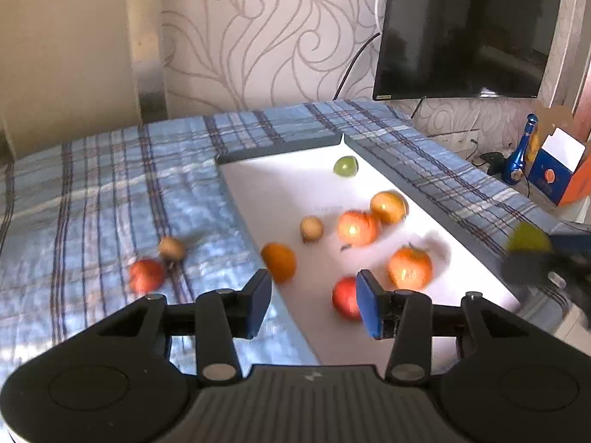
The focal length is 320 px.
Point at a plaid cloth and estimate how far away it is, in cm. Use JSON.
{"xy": [62, 222], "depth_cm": 28.9}
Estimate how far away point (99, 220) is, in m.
0.30
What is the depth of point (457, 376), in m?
0.06
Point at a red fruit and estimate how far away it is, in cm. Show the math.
Position in the image: (344, 301)
Endpoints: (341, 278), (347, 319)
Size in the image = sqrt((347 - 341)^2 + (319 - 278)^2) = 41 px
Actual size ≈ 3.0 cm
Depth = focal length * actual size / size in the image = 320 * 3.0 / 41 = 23.4 cm
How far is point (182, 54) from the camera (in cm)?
52.7
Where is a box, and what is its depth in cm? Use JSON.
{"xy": [556, 172], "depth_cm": 106.1}
